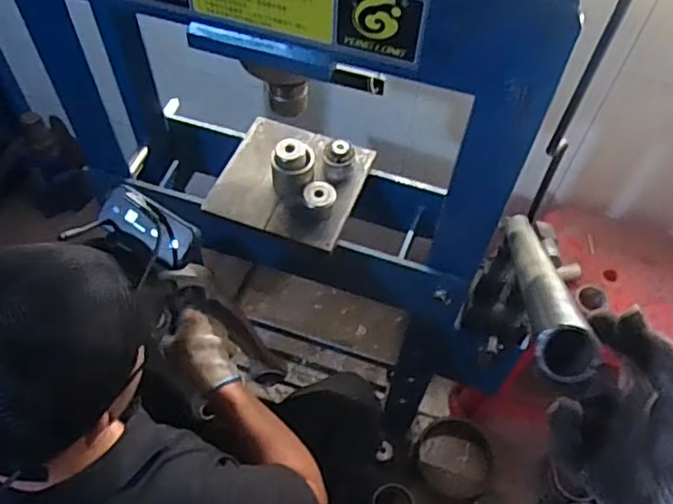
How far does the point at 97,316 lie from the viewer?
521mm

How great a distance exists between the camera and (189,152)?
1.031m

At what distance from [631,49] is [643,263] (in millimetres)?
355

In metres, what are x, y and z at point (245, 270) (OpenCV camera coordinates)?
(-0.219, 0.045, 1.496)

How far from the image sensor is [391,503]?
120.8cm

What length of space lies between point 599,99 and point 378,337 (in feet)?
2.348

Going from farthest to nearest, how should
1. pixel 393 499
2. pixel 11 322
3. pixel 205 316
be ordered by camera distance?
pixel 393 499
pixel 205 316
pixel 11 322

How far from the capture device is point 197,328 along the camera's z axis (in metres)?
0.839

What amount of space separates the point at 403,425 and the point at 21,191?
1139 millimetres

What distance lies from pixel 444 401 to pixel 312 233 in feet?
2.283

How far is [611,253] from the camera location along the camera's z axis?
1.098 meters

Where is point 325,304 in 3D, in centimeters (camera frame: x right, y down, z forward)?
(-2.7, 12.7, 151.0)

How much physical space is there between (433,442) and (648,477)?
101.3cm

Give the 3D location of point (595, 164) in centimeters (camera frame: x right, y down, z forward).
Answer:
(46.2, -15.7, 111.4)

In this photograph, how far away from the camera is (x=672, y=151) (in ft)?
3.466

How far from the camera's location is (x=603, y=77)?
3.391ft

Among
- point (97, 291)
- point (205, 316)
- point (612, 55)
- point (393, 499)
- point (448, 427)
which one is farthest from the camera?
point (448, 427)

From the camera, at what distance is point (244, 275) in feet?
4.905

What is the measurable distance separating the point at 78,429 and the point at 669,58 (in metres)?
0.988

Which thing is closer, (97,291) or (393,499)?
(97,291)

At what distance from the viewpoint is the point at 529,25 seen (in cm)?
62.3

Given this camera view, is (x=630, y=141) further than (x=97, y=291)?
Yes

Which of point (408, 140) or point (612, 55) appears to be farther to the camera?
point (408, 140)
